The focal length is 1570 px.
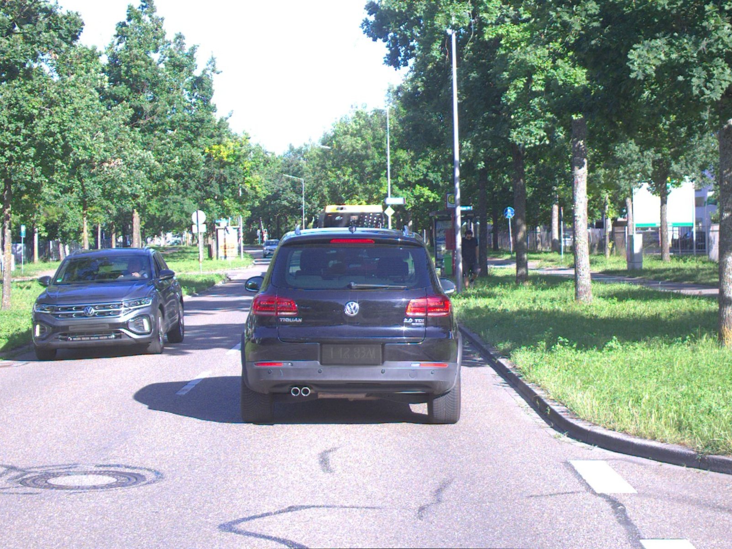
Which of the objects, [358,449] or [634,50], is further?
[634,50]

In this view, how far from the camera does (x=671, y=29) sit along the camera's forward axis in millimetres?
17050

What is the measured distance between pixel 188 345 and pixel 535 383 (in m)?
9.25

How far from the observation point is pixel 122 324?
22386 mm

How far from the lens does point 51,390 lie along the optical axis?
17.4m

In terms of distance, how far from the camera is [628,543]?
809cm

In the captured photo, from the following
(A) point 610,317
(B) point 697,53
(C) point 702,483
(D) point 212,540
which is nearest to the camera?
(D) point 212,540

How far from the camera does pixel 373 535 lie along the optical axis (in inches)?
329

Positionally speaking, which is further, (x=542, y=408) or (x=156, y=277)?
(x=156, y=277)

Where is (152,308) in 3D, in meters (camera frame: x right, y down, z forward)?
(-3.06, 0.48, 22.47)

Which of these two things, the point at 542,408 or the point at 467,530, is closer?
the point at 467,530

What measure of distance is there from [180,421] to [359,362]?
225 cm

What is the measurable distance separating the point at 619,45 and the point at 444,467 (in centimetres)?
719

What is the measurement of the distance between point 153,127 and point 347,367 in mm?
46773

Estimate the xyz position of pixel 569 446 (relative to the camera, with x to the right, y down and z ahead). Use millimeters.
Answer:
(1569, 1314, 12053)

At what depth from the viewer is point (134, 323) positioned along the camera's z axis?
877 inches

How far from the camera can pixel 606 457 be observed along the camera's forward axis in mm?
11411

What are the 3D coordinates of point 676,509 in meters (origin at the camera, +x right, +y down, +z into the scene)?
(1.81, 1.36, 9.12)

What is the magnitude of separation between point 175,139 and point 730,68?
150 feet

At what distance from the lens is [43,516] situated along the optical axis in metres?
8.85

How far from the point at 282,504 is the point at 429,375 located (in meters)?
2.98

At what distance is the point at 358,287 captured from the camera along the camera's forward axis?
12.0m

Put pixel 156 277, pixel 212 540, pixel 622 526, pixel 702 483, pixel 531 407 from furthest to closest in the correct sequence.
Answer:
1. pixel 156 277
2. pixel 531 407
3. pixel 702 483
4. pixel 622 526
5. pixel 212 540
